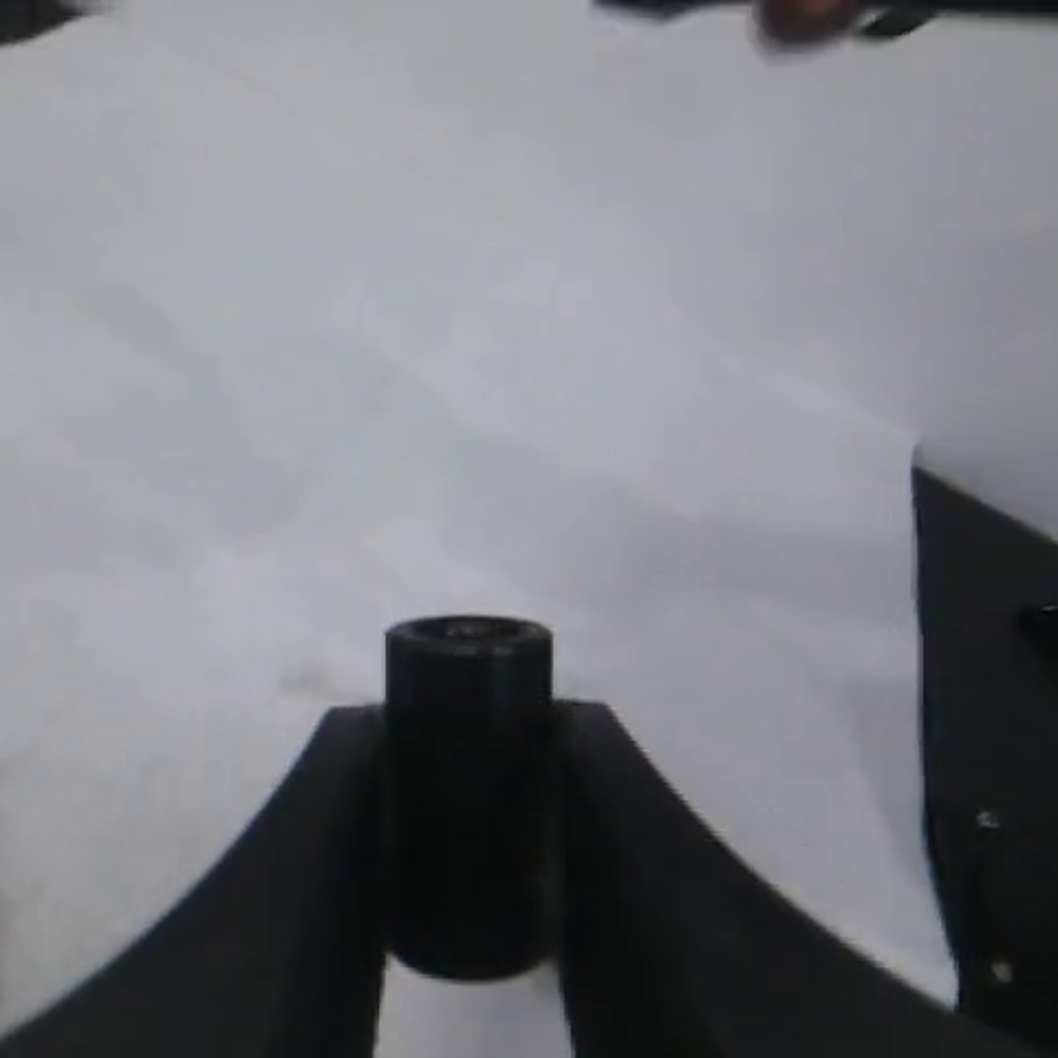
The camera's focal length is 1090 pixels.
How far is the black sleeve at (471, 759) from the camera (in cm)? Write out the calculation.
Real size ~ 3.5 cm
Endpoints: (468, 615), (476, 981)
Size in the image = sqrt((476 - 468)**2 + (981 - 615)**2) = 366 px
Depth = focal length * real size / size in the image = 1090 * 3.5 / 366 = 10.4 cm
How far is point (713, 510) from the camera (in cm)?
55.3
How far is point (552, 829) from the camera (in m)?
0.11
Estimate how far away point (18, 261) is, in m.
0.49
